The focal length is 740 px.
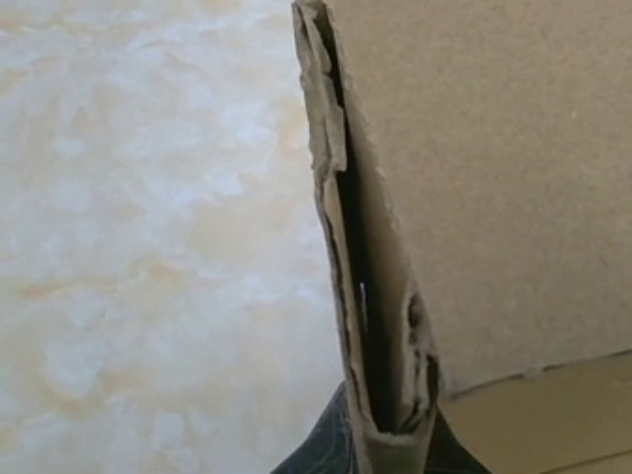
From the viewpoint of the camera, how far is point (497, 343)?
6.1 cm

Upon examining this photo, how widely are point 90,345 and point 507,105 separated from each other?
11.15 inches

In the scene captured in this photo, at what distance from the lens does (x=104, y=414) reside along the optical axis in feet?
1.015

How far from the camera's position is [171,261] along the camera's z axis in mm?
352

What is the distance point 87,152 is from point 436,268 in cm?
34.8

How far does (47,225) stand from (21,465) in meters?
0.117

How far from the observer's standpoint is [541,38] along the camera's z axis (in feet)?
0.273

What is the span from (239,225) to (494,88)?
0.291m

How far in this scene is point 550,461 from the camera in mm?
199

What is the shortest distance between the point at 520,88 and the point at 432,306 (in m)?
0.029

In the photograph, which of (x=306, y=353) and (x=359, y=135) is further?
(x=306, y=353)

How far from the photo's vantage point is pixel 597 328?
61mm

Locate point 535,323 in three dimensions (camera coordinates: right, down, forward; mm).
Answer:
(19, 7, 62)

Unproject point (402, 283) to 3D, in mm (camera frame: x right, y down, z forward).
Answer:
(8, 5, 70)

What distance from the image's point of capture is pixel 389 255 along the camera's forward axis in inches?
2.87

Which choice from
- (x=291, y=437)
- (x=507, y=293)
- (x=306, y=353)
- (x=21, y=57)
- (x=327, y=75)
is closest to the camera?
(x=507, y=293)

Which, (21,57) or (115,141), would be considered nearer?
(115,141)

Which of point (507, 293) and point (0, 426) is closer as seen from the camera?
point (507, 293)

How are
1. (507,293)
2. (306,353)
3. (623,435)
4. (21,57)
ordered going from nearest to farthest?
(507,293), (623,435), (306,353), (21,57)

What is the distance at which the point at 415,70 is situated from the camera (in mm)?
82

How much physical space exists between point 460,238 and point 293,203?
30.6cm

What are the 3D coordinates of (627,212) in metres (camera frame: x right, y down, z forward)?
(0.030, -0.002, 0.068)

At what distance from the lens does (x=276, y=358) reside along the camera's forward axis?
325 mm
